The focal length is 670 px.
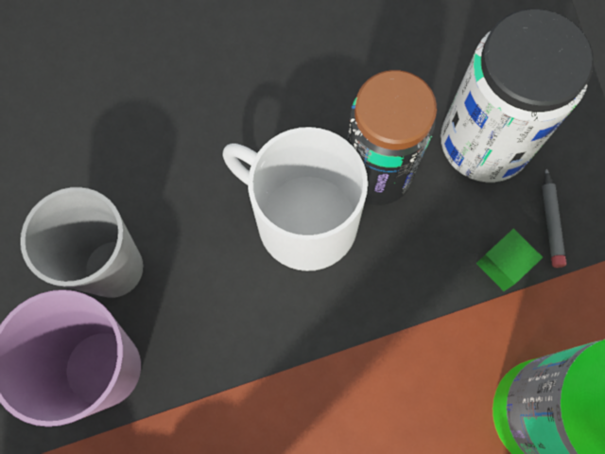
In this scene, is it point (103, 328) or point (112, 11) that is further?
point (112, 11)

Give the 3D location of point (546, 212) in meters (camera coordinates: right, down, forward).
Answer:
(0.214, -0.013, 0.590)

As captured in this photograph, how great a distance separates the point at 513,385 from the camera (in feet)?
1.669

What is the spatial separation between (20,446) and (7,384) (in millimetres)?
109

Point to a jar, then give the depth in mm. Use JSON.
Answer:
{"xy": [516, 93], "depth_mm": 462}

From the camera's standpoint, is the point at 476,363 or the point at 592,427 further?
the point at 476,363

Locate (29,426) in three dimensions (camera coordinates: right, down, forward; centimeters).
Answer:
(-22.3, 16.3, 55.1)

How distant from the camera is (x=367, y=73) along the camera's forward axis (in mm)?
637

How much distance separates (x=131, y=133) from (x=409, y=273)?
283 mm

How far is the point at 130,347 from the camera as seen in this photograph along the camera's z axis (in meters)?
0.512

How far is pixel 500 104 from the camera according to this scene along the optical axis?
1.572 ft

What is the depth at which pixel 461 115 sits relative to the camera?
1.762 ft

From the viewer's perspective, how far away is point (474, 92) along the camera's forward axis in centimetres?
49.7

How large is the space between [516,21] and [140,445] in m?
0.434

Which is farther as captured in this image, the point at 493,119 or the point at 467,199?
the point at 467,199

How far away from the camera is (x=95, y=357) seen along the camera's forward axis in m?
0.562

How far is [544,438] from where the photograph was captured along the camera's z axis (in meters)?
0.439

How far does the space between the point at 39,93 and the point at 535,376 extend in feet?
1.635
